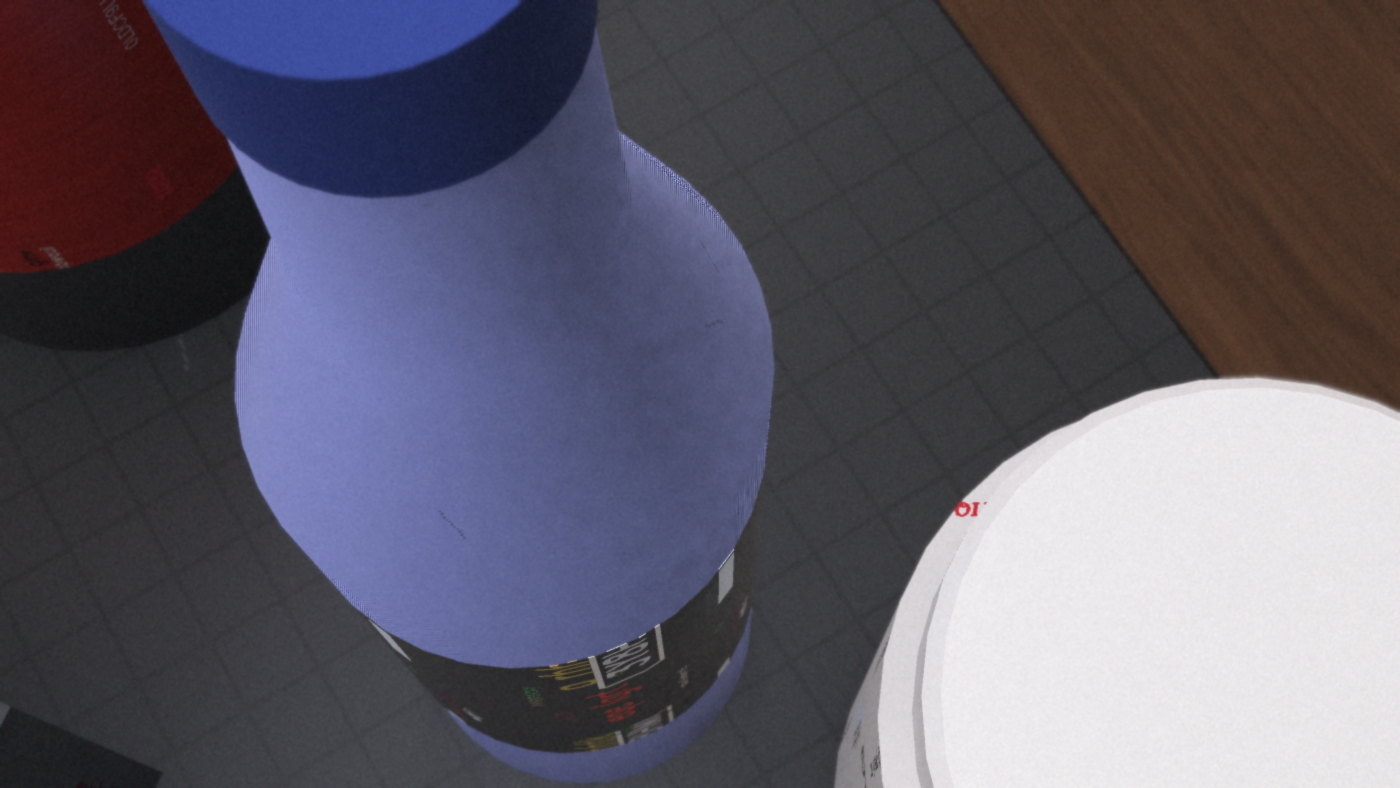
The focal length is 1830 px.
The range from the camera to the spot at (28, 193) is 29 centimetres.
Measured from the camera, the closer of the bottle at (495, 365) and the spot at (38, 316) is the bottle at (495, 365).
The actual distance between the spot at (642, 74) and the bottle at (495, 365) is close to 22 centimetres.
